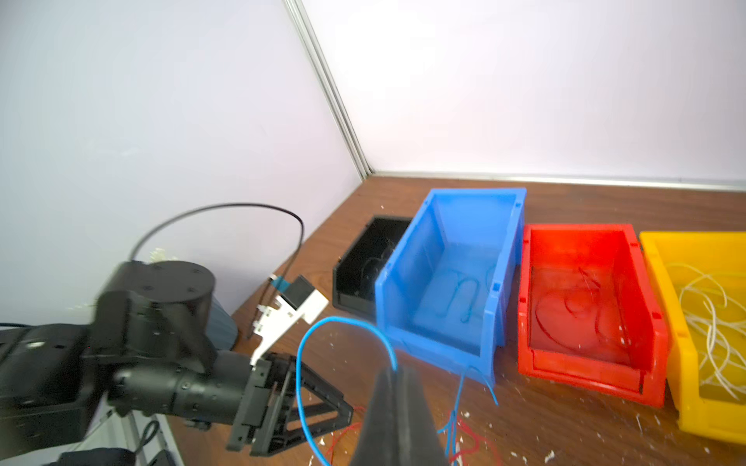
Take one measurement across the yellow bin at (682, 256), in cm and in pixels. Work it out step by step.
Real size ≈ 19.1 cm
Edges: (692, 232), (692, 433)
Size in pixels = 433 − 232 = 201 px
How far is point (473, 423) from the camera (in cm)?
30.0
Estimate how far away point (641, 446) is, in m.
0.24
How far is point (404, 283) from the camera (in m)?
0.41
